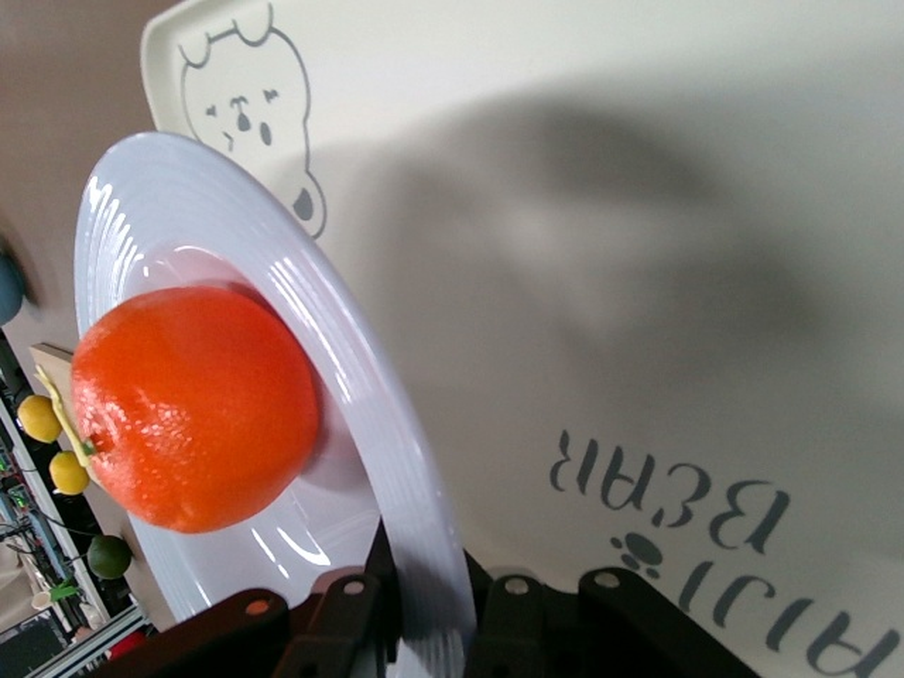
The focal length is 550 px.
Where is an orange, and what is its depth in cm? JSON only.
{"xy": [195, 387], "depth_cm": 14.0}
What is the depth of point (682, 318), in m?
0.164
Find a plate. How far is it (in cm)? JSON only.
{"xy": [171, 212], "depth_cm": 14.3}
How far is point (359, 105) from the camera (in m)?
0.216
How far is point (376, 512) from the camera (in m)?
0.173
